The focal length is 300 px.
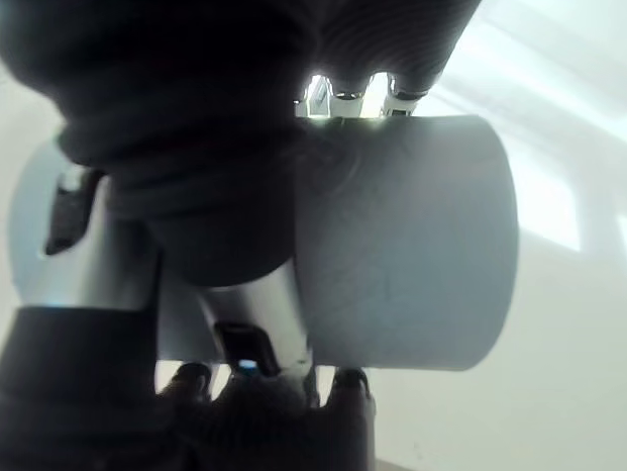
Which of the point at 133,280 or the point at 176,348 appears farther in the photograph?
the point at 176,348

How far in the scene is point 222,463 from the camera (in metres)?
0.07

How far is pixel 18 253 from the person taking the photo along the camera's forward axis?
0.08 meters

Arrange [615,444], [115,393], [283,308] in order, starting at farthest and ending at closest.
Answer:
1. [615,444]
2. [283,308]
3. [115,393]

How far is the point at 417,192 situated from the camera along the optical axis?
9.4cm

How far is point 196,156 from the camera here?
5.2 centimetres

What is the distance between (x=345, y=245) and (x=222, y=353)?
0.05m

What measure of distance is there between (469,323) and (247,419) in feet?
0.24

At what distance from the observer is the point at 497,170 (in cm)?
9.3

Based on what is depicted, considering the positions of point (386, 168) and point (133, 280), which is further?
point (386, 168)

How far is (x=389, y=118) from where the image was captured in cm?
10.3

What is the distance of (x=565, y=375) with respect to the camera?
19.6 centimetres

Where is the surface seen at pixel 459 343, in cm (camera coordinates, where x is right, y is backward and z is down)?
(4.7, -9.6, 3.5)

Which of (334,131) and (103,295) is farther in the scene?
(334,131)

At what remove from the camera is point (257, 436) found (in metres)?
0.08

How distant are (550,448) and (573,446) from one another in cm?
1.3

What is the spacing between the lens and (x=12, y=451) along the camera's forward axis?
0.148ft

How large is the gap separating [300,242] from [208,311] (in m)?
0.03

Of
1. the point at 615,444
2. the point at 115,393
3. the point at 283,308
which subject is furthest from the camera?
the point at 615,444

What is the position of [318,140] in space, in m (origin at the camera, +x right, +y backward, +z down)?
(0.002, -0.096, -0.029)

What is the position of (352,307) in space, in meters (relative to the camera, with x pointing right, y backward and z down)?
(0.013, -0.097, 0.023)

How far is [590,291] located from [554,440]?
0.10 metres

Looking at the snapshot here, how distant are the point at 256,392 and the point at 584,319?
230 mm
